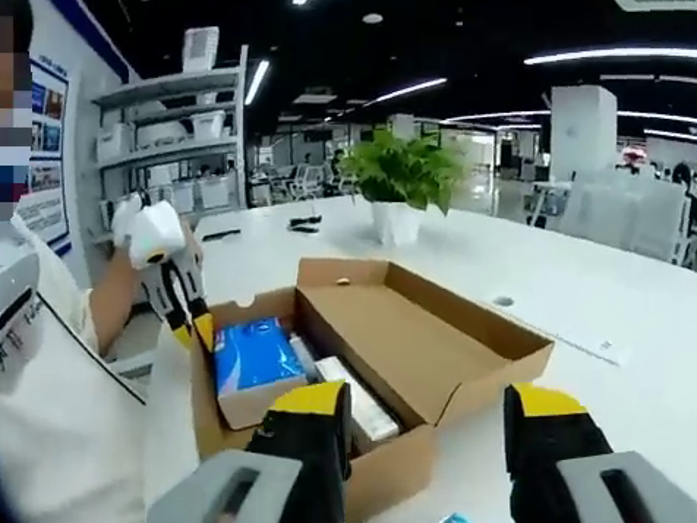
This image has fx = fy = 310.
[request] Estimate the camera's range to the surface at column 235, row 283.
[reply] It's 0.700 meters away.
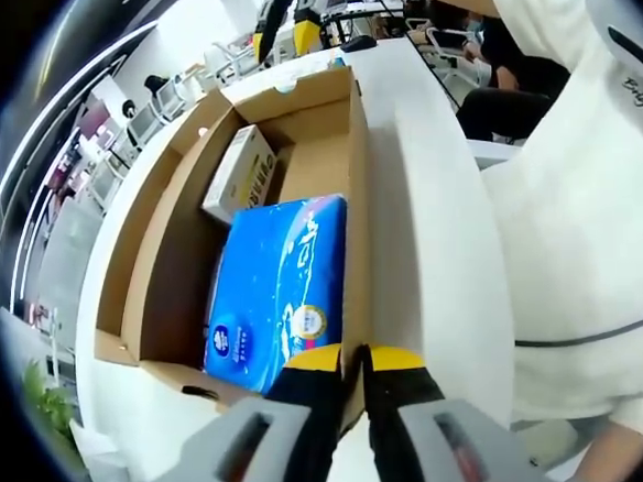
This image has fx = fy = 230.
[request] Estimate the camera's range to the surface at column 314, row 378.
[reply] It's 0.076 meters away.
